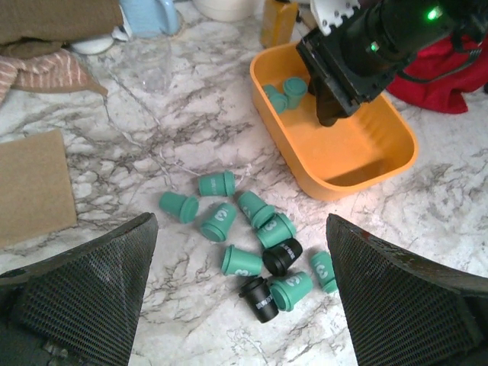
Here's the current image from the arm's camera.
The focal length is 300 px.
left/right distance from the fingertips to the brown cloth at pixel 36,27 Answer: 0.269 metres to the left.
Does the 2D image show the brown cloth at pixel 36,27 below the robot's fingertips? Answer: No.
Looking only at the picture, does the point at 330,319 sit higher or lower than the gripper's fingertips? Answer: Lower.
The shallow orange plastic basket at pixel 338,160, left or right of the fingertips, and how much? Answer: 0.144 metres to the right.
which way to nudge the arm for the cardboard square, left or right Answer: Left.
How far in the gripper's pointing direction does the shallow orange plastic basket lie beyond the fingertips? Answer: Approximately 0.222 metres.
